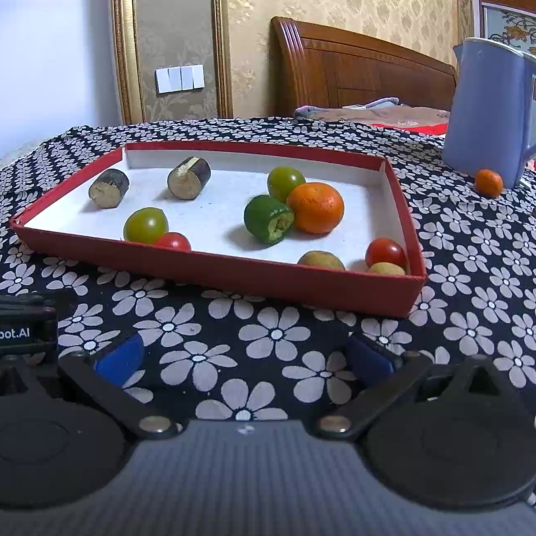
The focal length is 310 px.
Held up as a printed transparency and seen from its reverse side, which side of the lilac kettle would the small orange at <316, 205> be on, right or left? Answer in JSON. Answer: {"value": "right"}
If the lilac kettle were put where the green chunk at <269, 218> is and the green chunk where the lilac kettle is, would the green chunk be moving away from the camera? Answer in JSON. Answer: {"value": "yes"}
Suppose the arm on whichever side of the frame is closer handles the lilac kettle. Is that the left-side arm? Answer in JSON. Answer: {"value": "no"}
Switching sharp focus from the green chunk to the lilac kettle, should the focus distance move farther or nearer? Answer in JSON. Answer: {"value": "farther"}
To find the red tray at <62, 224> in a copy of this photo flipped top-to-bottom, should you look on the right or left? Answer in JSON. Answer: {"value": "left"}
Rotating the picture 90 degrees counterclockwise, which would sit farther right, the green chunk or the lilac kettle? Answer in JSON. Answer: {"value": "the green chunk"}
